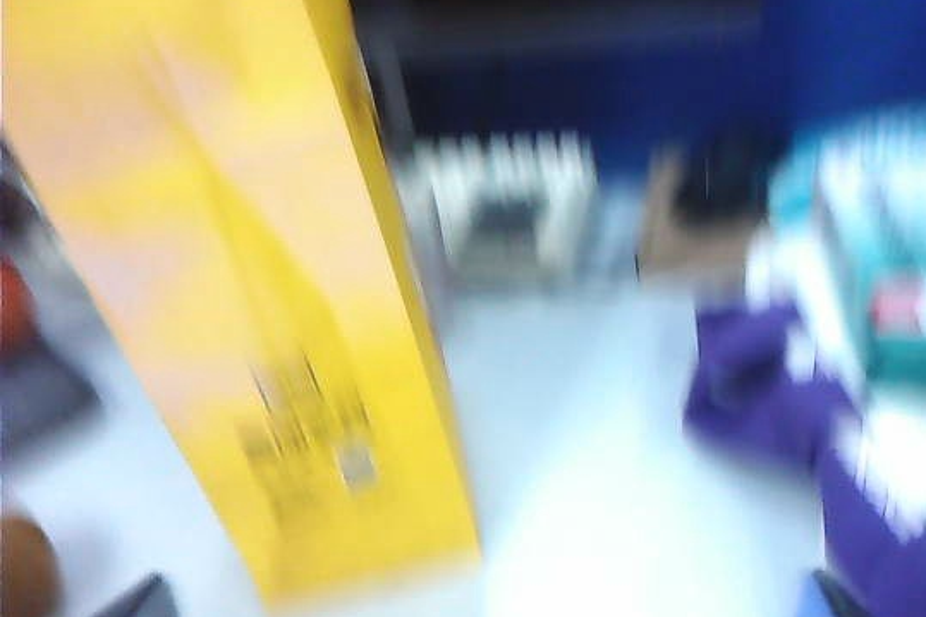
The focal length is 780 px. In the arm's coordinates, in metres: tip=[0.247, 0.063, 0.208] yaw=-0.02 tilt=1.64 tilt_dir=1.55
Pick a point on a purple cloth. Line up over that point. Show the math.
Purple cloth: pixel (808, 439)
Where the gripper would land: below the picture
Gap right in the picture ≈ 0.089 m
Gap up in the picture ≈ 0.192 m
Picture right, in the arm's axes = (cos(yaw), sin(yaw)) = (cos(-0.02), sin(-0.02)) = (1.000, -0.020)
Picture up, in the arm's axes = (-sin(yaw), cos(yaw)) = (0.020, 1.000)
Move = gap right × picture right + gap up × picture up = 0.089 × (1.000, -0.020) + 0.192 × (0.020, 1.000) = (0.093, 0.190) m
Target = tip + move = (0.247, 0.063) + (0.093, 0.190) = (0.340, 0.253) m
Distance to move = √(0.093² + 0.190²) = 0.212 m
Lined up to begin with (within 0.02 m)? 0.212 ≥ 0.02, so no
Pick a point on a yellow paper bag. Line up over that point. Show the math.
Yellow paper bag: pixel (243, 250)
Where the gripper would land: below the picture
Gap right in the picture ≈ -0.101 m
Gap up in the picture ≈ 0.160 m
Picture right, in the arm's axes = (cos(yaw), sin(yaw)) = (cos(-0.02), sin(-0.02)) = (1.000, -0.020)
Picture up, in the arm's axes = (-sin(yaw), cos(yaw)) = (0.020, 1.000)
Move = gap right × picture right + gap up × picture up = -0.101 × (1.000, -0.020) + 0.160 × (0.020, 1.000) = (-0.098, 0.162) m
Target = tip + move = (0.247, 0.063) + (-0.098, 0.162) = (0.149, 0.225) m
Distance to move = √((-0.098)² + 0.162²) = 0.189 m
Lined up to begin with (within 0.02 m)? 0.189 ≥ 0.02, so no
